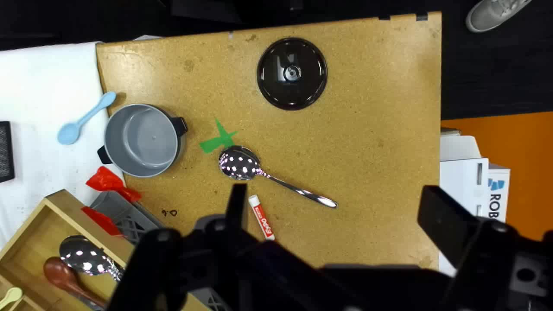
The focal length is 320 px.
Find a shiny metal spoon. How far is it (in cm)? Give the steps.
Position in the image: (239, 161)
Opposite edges: (220, 153), (320, 203)
Apparent size = sqrt((320 - 220)^2 + (203 - 153)^2) = 112 px
Physical size: about 20.9 cm
Distance = focal length * physical size / apparent size = 320 * 20.9 / 112 = 59.7 cm
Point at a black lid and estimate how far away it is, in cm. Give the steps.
Position in the image: (292, 64)
Opposite edges: (292, 38), (292, 109)
Apparent size = 109 - 38 = 71 px
Physical size: about 12.0 cm
Distance = focal length * physical size / apparent size = 320 * 12.0 / 71 = 54.1 cm
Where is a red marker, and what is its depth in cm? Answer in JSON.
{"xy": [254, 200], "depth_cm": 58.9}
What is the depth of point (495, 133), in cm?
116.1
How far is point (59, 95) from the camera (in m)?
0.565
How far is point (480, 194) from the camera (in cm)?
84.7
